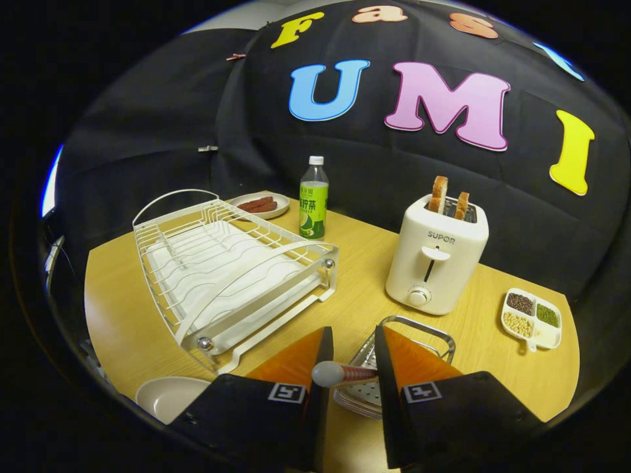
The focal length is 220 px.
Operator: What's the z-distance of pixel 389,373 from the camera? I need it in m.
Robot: 0.077 metres
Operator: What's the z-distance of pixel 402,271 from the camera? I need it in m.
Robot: 0.285 metres
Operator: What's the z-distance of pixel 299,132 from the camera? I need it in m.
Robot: 0.687 metres
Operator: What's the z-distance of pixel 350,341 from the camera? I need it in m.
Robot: 0.246 metres
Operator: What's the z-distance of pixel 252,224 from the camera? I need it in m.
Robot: 0.551 metres
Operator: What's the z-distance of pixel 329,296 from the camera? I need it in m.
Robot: 0.333 metres
